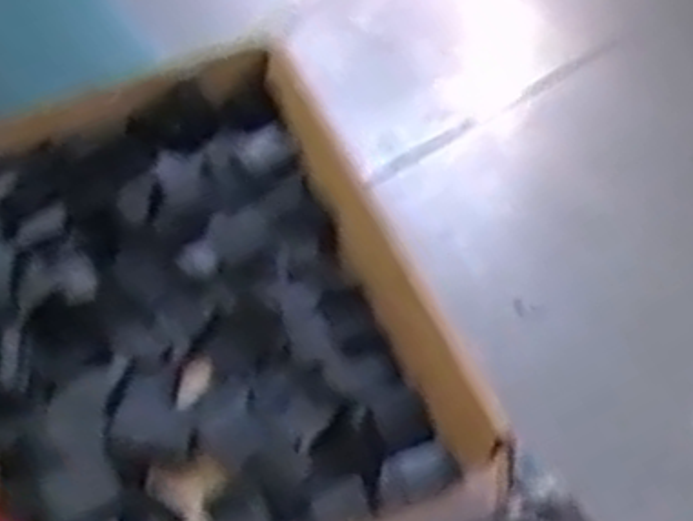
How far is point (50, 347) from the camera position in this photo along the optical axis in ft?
2.16

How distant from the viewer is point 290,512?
0.59 metres

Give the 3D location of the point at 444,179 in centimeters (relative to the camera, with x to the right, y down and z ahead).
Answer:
(14.4, -11.8, 192.2)

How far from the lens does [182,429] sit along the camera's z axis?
62.2 centimetres

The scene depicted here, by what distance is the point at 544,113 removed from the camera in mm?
2012

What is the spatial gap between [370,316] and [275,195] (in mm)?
95

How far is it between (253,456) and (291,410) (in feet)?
0.11

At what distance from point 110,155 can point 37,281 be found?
0.334 ft

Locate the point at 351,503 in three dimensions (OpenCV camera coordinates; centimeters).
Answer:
(0.2, 10.6, 57.5)

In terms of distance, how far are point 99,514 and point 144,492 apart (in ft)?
0.10

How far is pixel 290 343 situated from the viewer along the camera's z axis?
65.3 centimetres

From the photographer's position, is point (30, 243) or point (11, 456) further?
point (30, 243)

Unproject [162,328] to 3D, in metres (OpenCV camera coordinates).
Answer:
(-0.092, 0.034, 0.671)

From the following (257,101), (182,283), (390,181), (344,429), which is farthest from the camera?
(390,181)

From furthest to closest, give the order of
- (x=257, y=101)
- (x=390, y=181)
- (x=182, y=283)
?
(x=390, y=181) → (x=257, y=101) → (x=182, y=283)

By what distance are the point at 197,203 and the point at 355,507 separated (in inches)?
8.12

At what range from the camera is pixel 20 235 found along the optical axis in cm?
69.9

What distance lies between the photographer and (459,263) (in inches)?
73.19

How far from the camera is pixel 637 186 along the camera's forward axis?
2.00 metres

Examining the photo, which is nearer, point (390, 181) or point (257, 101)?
point (257, 101)

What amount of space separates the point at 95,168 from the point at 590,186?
1.34m

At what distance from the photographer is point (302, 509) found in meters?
0.59

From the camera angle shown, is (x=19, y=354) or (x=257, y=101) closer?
(x=19, y=354)
